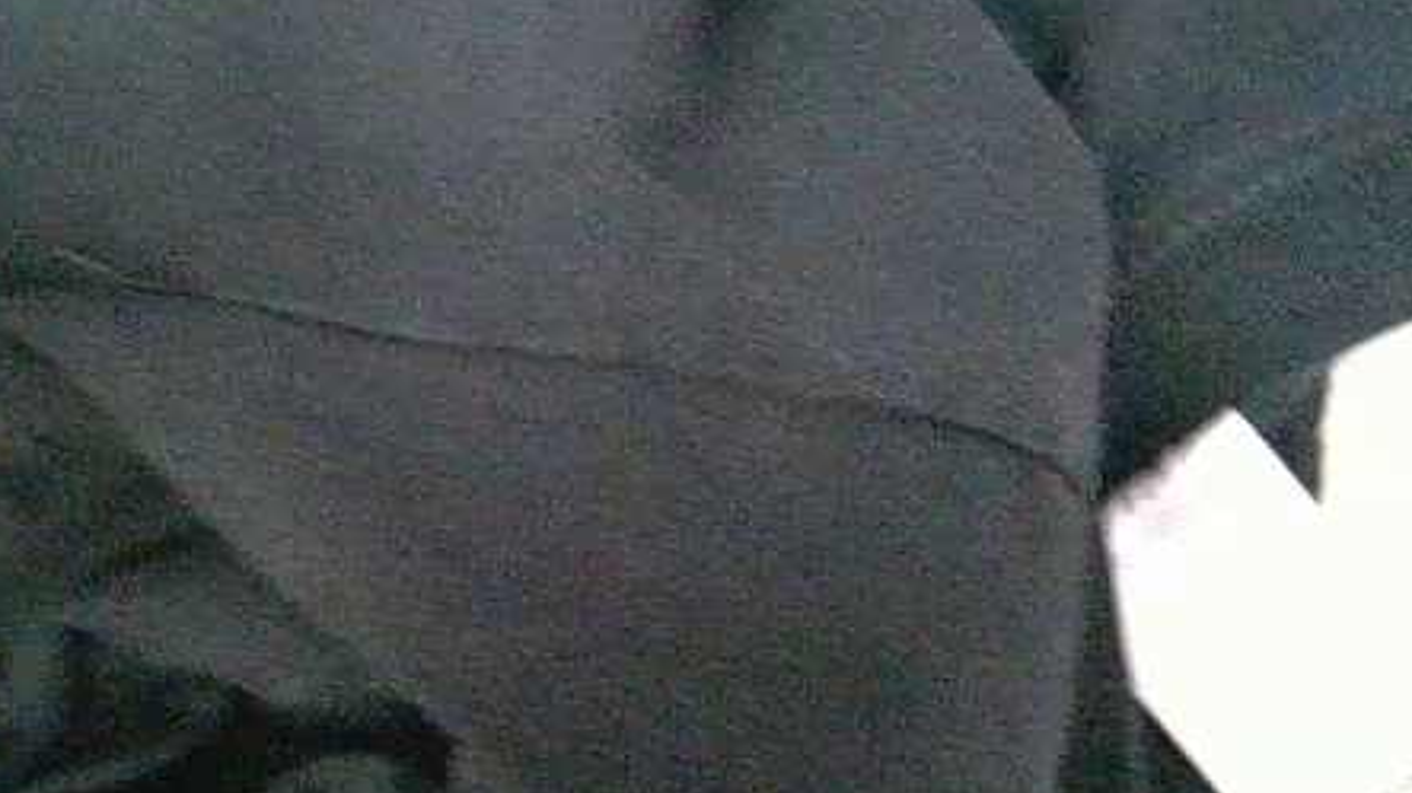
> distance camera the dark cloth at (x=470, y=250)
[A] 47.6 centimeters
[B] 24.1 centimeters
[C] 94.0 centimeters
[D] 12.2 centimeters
D
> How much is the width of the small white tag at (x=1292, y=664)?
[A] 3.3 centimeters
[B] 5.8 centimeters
A
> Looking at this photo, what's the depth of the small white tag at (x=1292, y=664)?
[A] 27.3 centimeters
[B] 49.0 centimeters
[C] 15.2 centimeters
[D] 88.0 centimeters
C
